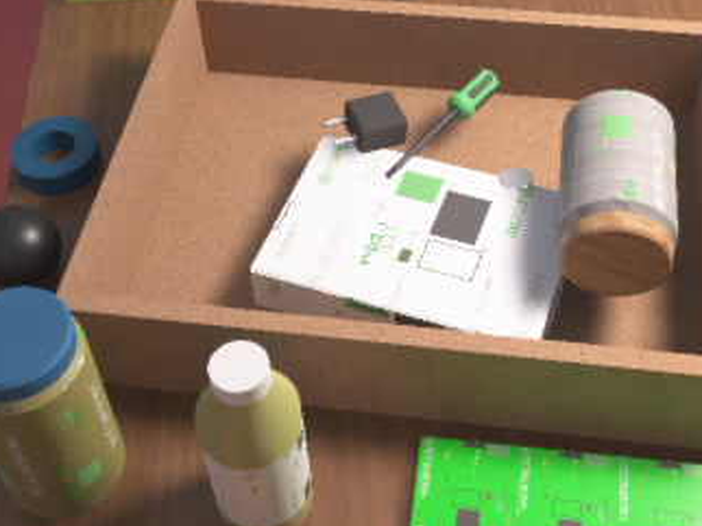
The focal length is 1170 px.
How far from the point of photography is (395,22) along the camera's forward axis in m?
0.845

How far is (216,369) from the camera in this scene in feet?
1.906

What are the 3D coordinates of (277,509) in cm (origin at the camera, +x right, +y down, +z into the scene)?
(-3.9, 13.3, 64.4)

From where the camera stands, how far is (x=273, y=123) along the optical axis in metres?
0.874

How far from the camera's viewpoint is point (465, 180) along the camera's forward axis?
0.781 meters

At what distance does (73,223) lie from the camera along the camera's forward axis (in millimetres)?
824

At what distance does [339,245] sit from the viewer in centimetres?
75.0

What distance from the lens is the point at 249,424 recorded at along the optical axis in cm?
58.9

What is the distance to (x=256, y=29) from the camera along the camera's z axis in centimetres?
87.1

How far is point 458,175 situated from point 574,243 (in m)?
0.127

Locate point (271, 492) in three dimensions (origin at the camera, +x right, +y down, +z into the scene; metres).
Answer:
(-0.042, 0.120, 0.628)

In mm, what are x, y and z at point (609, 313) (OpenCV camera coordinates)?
(166, 32, 751)

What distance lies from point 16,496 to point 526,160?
41.1 centimetres

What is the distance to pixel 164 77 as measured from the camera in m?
0.806
